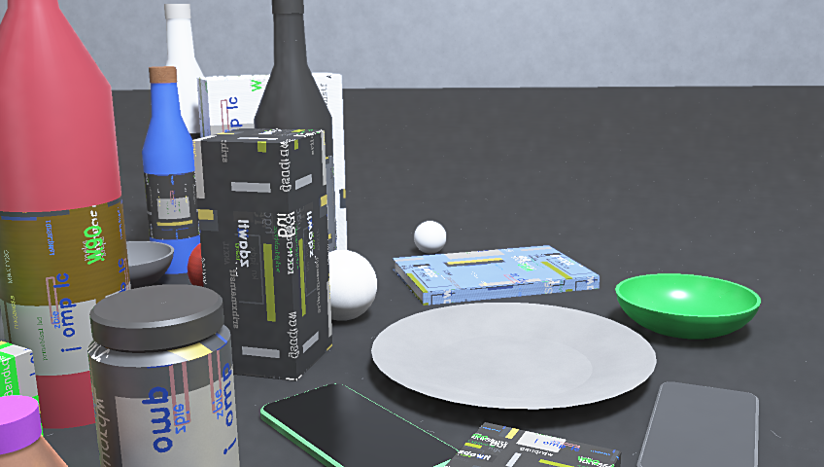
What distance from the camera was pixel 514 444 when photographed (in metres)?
0.492

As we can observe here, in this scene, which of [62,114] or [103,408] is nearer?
[103,408]

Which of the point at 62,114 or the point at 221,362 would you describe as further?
the point at 62,114

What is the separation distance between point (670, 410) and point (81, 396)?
0.412 meters

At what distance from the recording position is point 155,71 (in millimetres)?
911

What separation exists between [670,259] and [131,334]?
2.435ft

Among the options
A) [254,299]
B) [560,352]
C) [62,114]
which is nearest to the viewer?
[62,114]

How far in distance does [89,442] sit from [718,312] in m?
0.552

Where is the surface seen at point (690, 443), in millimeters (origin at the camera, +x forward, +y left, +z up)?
(533, -179, -135)

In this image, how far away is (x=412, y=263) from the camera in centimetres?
93.0

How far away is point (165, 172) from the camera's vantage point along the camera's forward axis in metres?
0.922

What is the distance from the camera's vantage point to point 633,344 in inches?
26.71

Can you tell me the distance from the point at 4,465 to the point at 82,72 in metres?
0.293

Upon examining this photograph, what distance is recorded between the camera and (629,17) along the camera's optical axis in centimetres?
373.6

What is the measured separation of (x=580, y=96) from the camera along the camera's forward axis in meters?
3.287

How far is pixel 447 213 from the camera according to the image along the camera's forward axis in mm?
1242

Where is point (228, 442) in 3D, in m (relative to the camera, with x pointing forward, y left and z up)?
(0.421, 0.093, -0.106)
